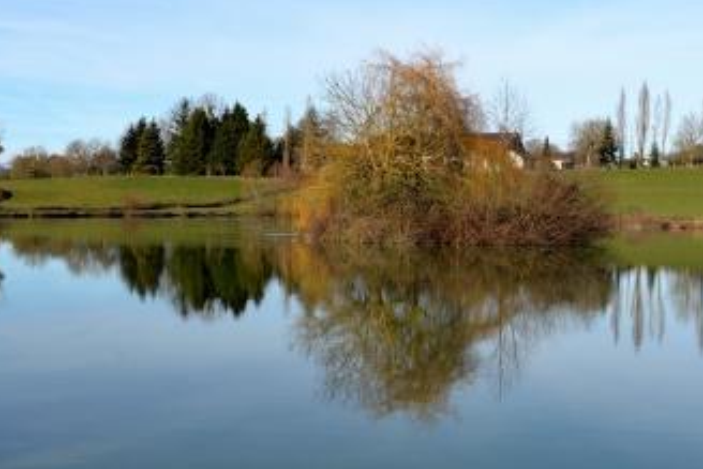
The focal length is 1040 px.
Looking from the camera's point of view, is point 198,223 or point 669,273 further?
point 198,223

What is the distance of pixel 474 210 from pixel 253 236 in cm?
1090

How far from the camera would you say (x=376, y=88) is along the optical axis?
115ft

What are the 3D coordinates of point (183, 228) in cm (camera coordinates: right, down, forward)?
(-797, -29, 5053)

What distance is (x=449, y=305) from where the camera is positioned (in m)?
19.9

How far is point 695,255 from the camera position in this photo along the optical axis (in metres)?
34.6

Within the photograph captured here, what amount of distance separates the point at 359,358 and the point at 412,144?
21.6m

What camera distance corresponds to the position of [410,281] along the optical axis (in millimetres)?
24424

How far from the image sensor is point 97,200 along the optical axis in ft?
218

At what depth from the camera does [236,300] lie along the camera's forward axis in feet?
70.0

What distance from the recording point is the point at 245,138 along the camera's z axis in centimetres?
7992

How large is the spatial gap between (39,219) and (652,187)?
125 ft

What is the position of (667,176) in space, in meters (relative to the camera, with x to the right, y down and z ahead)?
(22.56, -4.16, 73.39)

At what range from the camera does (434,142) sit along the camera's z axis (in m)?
35.2

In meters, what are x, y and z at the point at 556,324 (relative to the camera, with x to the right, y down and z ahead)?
(3.53, 1.55, 17.77)

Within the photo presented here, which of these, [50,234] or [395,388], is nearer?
[395,388]

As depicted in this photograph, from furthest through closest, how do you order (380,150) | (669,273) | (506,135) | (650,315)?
(506,135), (380,150), (669,273), (650,315)

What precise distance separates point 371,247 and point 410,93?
212 inches

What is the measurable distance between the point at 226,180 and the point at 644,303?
187 feet

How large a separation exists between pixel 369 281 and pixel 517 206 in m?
14.0

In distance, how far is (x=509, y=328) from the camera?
17.0 metres

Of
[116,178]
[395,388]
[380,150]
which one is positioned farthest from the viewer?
[116,178]

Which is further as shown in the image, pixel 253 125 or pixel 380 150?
pixel 253 125
